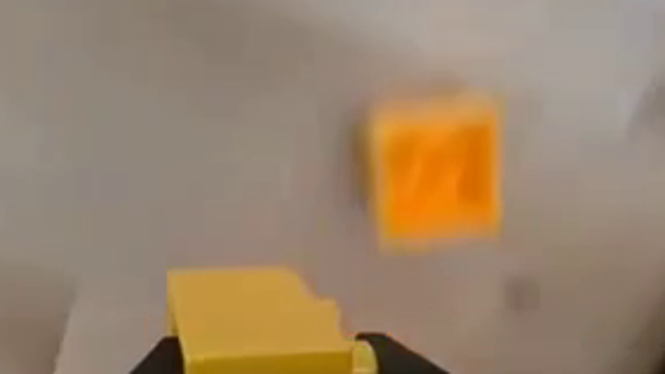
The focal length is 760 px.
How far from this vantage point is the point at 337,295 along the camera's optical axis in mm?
241

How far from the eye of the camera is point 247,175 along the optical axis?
0.22 meters

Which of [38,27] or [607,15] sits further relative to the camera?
[607,15]

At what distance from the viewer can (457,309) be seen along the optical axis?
24.8 centimetres

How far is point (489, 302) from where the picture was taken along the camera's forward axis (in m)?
0.25

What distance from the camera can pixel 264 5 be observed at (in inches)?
8.19

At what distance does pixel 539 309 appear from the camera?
9.91 inches

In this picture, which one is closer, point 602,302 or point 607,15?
point 607,15

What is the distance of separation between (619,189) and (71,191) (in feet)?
0.53

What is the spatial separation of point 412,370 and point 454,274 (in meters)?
0.16

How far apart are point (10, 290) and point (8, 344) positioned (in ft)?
0.07

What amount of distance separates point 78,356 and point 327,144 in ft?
0.34

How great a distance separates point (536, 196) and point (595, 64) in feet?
0.13

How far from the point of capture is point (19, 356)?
233 millimetres

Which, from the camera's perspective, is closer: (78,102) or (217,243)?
(78,102)

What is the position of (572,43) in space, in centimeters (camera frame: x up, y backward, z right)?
(3.8, -22.3, 6.3)

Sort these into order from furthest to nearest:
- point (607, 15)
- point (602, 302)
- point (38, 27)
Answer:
point (602, 302), point (607, 15), point (38, 27)

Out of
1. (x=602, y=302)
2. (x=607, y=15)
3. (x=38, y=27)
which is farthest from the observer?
(x=602, y=302)

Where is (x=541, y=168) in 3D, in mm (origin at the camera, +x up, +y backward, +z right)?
(5, -235, 59)

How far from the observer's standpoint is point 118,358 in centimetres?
23.8

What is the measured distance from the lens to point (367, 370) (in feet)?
0.30

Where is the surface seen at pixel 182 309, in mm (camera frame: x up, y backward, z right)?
(-16, -98, -20)

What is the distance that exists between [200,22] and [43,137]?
0.06m
